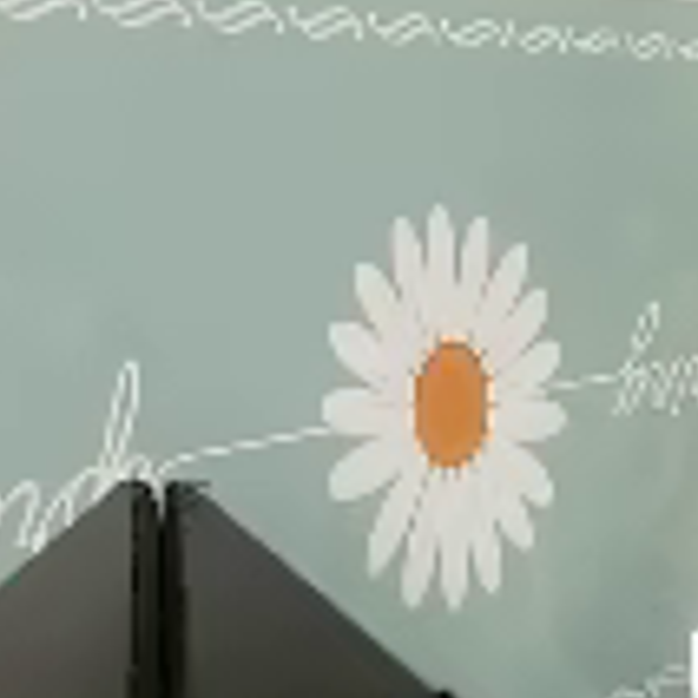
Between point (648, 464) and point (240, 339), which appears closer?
point (240, 339)

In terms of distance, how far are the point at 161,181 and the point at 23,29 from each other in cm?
5.4

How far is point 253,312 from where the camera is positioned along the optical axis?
16.33 inches

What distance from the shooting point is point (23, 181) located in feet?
1.17

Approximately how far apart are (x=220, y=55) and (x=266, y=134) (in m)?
0.03

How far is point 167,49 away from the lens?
1.281ft

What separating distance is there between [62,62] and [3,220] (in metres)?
0.04

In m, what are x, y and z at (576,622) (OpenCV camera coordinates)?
(0.074, 0.090, 0.533)

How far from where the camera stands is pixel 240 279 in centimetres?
41.1

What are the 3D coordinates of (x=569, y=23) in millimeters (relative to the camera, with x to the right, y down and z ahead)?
(72, -107, 524)

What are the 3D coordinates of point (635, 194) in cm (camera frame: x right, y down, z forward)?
(9.8, -5.3, 55.6)

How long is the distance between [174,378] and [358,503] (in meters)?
0.08

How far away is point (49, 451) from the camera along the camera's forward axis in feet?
1.20

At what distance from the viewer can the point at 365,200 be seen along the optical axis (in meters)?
0.45

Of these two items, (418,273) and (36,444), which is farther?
(418,273)

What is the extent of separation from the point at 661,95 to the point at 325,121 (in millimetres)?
178

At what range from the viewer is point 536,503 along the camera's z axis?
515mm

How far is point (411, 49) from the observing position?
0.46m

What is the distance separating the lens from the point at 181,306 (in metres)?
0.40

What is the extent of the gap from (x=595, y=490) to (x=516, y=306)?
3.01 inches

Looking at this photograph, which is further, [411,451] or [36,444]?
[411,451]
